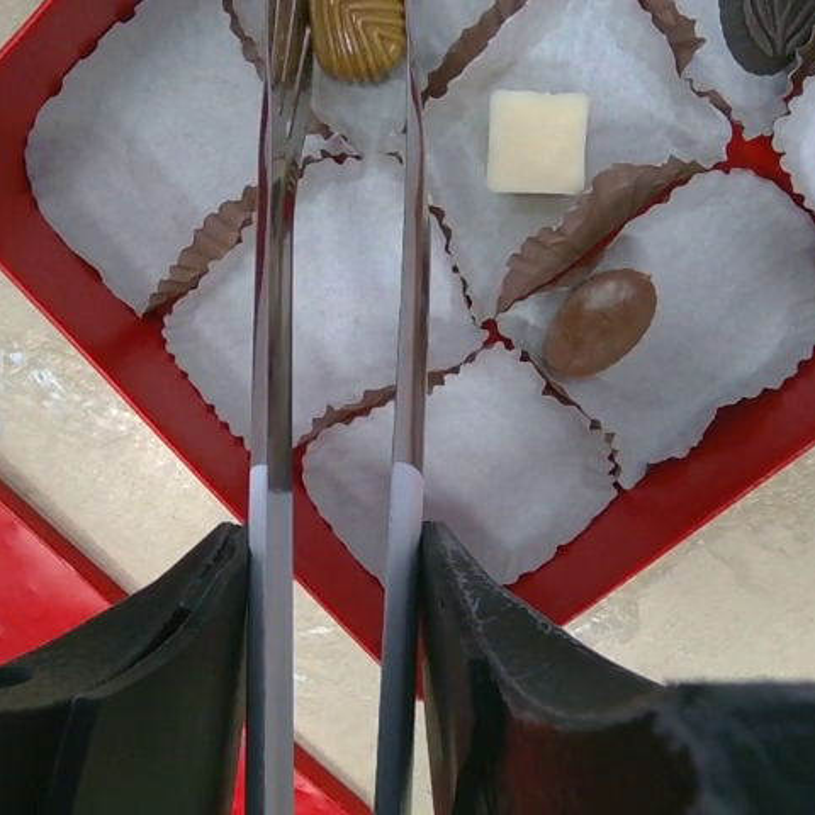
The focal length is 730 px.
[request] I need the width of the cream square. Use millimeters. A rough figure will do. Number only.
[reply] 27
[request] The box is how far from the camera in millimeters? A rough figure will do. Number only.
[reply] 194
